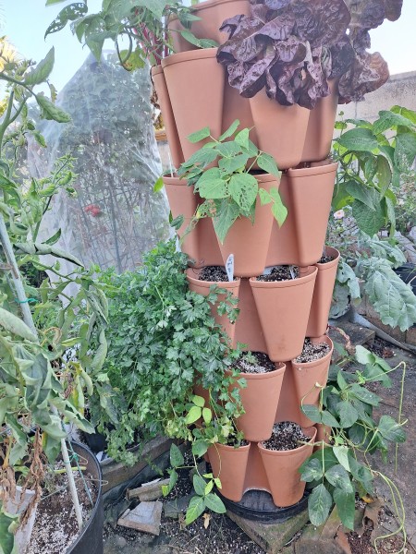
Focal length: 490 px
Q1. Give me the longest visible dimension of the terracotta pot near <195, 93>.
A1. Approximately 24 centimeters

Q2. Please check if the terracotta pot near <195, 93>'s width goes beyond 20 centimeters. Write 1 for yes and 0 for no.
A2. 0

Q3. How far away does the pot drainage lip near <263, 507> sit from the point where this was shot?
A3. Approximately 152 centimeters

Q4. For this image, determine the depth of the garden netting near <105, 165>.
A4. Approximately 242 centimeters

